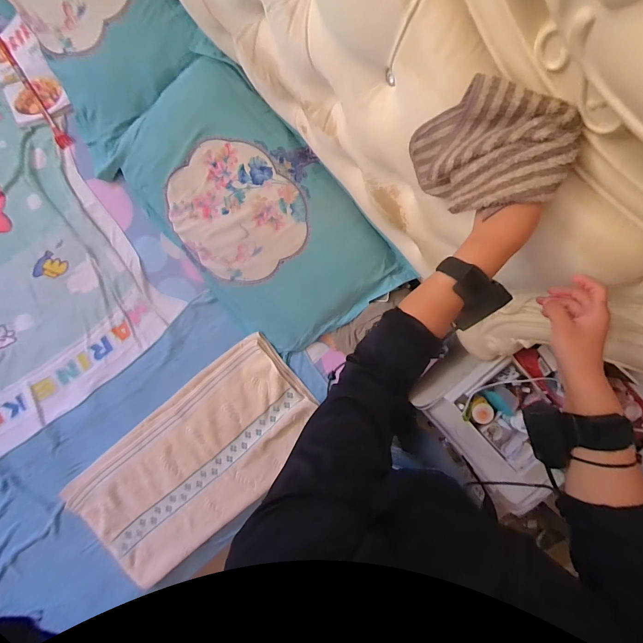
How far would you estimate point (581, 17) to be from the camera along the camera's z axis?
10.42 inches

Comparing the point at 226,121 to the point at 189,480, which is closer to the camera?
the point at 226,121

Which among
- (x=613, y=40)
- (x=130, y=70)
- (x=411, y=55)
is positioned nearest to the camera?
(x=613, y=40)

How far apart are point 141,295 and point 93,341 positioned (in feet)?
0.562

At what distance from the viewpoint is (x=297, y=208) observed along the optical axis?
814 millimetres

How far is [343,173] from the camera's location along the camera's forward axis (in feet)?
2.455

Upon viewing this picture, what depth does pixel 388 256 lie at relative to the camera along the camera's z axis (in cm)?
83.5

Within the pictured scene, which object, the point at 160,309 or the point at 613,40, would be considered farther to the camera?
the point at 160,309

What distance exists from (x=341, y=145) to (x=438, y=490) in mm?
625

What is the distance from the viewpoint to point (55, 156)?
2.883ft

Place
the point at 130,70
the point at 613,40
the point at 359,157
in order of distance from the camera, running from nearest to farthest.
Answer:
the point at 613,40 < the point at 359,157 < the point at 130,70

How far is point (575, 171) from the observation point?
0.376 metres

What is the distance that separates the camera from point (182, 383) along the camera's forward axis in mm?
958

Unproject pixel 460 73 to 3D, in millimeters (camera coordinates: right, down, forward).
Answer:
(156, -278, 386)

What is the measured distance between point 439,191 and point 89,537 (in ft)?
3.864

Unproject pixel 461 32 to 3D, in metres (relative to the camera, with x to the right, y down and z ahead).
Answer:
(0.148, -0.308, 0.366)

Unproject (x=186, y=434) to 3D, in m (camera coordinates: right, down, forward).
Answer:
(-0.364, 0.304, 0.927)

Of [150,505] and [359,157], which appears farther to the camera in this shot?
[150,505]

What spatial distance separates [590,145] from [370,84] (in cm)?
28.8

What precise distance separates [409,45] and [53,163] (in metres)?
0.931

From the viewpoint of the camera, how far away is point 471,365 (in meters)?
0.924

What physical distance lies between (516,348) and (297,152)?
0.663 metres

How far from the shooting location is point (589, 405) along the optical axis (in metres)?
0.362
